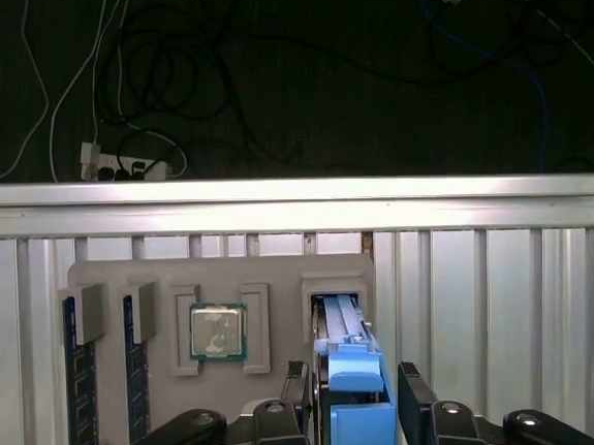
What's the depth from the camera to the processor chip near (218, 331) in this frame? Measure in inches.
It's roughly 10.4 inches from the lens.
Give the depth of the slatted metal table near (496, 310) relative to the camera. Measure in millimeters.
Somewhere near 288 millimeters.
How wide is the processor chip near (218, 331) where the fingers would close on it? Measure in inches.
The processor chip near (218, 331): about 1.4 inches.
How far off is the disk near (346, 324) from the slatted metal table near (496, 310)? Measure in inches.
Roughly 6.1 inches.
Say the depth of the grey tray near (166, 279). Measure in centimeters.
27.4 centimeters or so.
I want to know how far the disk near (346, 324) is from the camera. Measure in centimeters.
That's 18.1 centimeters.
